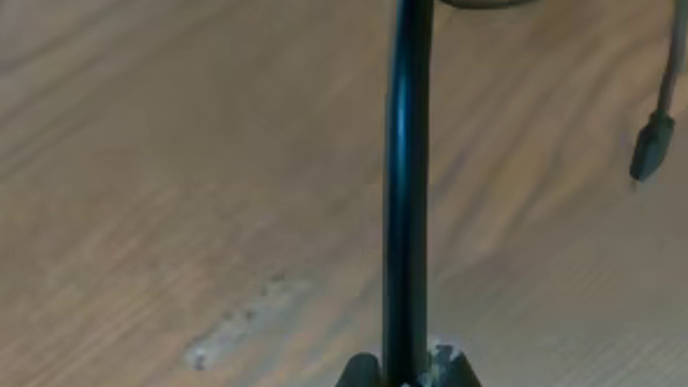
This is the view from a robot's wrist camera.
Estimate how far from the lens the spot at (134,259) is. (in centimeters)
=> About 43.9 cm
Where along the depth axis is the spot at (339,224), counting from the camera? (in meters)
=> About 0.419 m
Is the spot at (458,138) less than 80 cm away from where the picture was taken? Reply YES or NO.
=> YES
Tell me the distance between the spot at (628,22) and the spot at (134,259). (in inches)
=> About 12.0 in
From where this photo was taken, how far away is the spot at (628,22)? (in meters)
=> About 0.394 m
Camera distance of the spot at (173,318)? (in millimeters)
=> About 435 mm
